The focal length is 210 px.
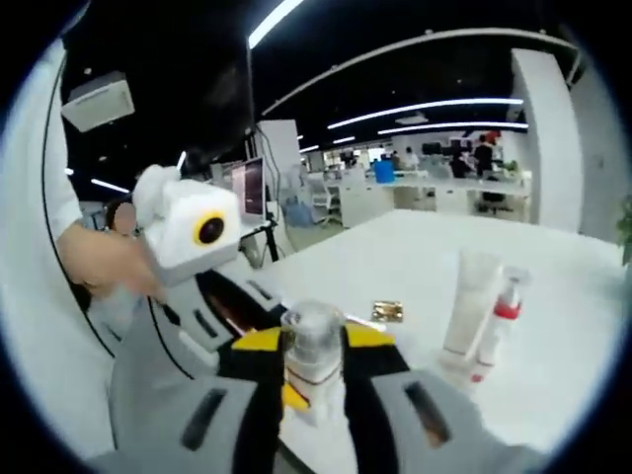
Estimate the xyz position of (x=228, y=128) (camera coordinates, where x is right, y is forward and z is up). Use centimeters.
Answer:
(-28.5, 58.4, 35.9)

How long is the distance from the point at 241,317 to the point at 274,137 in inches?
198.07

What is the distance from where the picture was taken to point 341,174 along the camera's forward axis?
3304mm

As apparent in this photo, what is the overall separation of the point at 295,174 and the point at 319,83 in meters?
1.959

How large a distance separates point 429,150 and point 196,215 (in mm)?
5571

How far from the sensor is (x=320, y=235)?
3348 mm

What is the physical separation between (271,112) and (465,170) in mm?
4653

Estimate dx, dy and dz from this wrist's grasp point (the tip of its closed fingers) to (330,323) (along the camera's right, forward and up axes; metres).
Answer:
(-0.003, -0.027, 0.010)

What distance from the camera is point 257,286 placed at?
0.548ft

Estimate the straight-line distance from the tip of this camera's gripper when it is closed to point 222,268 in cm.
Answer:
10.0

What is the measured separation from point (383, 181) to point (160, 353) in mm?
3162

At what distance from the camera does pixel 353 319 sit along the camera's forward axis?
385mm

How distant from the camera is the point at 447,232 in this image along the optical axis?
2.377 feet

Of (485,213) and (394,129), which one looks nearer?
(485,213)

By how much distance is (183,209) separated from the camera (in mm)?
109

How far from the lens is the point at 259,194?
0.719 m

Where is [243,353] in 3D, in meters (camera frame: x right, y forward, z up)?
(-0.030, 0.075, -0.050)

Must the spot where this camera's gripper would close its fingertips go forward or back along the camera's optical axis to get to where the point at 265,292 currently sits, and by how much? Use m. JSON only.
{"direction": "forward", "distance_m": 0.039}

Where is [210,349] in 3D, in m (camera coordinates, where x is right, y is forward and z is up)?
(-0.067, 0.108, -0.074)

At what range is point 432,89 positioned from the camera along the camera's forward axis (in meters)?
2.909

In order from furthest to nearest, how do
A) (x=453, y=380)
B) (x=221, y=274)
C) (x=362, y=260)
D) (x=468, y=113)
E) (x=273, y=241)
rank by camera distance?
(x=468, y=113), (x=273, y=241), (x=362, y=260), (x=453, y=380), (x=221, y=274)

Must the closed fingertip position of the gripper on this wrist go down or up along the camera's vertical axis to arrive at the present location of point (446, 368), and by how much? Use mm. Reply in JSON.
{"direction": "down", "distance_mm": 147}

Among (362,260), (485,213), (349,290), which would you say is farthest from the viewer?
(485,213)

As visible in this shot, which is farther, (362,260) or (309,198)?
(309,198)

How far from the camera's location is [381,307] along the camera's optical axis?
0.404m

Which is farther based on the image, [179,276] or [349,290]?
[349,290]
